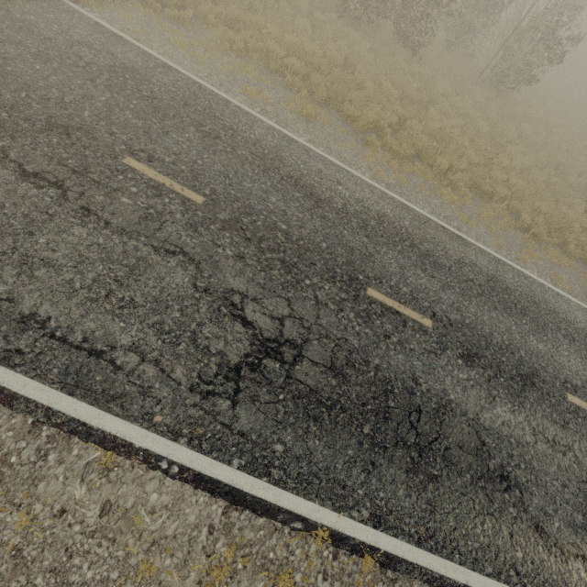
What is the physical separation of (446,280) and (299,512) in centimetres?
552

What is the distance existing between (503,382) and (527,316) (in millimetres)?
2444

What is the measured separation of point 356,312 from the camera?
17.5ft

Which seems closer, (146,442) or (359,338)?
(146,442)

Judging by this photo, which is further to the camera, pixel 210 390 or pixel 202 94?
pixel 202 94

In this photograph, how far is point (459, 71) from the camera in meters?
15.6

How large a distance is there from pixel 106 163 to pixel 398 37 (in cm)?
1612

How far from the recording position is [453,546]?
4.08 m

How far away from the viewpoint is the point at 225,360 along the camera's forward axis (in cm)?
414

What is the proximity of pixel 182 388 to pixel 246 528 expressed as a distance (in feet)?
5.96

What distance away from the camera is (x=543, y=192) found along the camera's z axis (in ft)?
37.9

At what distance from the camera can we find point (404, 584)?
3771 mm

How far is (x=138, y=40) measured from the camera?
7422mm

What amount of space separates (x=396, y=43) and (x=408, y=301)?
15.4 meters

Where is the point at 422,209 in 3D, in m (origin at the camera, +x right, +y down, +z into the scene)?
(3.64, -2.37, 8.30)

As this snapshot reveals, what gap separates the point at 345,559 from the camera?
368 centimetres

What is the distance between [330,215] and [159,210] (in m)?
3.42

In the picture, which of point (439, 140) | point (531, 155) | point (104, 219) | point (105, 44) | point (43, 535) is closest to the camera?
point (43, 535)

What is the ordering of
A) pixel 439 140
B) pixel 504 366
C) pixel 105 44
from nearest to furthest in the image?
pixel 504 366 < pixel 105 44 < pixel 439 140

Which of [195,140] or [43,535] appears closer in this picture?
[43,535]

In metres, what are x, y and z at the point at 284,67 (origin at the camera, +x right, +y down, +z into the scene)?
(-0.28, -7.23, 9.38)

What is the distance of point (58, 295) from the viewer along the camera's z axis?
150 inches

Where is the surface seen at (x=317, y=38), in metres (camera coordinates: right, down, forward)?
(0.93, -9.76, 11.25)
